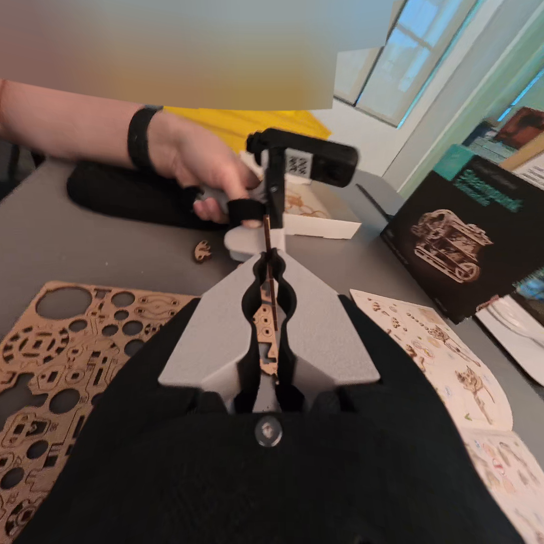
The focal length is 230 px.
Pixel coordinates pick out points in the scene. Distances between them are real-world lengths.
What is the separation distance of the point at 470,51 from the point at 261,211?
3.800 meters

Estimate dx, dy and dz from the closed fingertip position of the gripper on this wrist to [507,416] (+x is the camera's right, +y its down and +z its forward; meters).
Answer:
(0.233, 0.156, 0.072)

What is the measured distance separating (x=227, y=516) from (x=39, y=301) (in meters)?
0.204

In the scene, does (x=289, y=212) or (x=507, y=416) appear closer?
(x=507, y=416)

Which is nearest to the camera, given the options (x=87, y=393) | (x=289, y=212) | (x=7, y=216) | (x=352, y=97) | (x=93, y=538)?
(x=93, y=538)

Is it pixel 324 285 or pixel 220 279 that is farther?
pixel 220 279

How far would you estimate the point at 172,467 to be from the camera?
0.147 feet

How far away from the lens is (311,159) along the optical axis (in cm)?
25.1

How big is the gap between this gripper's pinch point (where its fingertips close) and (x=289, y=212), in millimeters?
249

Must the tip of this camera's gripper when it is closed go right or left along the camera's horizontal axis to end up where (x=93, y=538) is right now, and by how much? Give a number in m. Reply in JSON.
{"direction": "left", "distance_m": 0.028}

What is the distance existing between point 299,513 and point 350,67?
10.852ft

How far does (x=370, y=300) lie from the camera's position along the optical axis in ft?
0.954

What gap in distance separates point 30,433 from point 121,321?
7.2cm

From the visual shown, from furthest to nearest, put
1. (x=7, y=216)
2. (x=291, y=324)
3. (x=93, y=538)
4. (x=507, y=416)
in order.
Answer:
(x=507, y=416) > (x=7, y=216) > (x=291, y=324) > (x=93, y=538)

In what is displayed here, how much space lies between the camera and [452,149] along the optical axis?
0.327 metres

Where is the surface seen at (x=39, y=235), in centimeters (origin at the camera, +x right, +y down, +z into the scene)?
(-20.4, -3.2, 20.0)

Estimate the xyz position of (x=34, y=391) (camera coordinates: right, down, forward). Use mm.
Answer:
(-135, 68, 130)

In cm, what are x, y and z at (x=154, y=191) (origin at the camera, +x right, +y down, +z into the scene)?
(-13.8, -9.5, 26.8)

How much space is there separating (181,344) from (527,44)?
4024mm

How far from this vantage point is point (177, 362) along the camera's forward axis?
0.069 m

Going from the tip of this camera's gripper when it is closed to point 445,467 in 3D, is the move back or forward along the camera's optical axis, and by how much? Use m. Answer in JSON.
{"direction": "back", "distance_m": 0.105}

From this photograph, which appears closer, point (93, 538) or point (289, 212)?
point (93, 538)

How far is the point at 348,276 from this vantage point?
31.6cm

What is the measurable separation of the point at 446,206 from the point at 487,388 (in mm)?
238

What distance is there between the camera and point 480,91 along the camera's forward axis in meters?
2.502

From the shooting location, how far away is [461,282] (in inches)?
12.17

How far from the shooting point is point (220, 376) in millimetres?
66
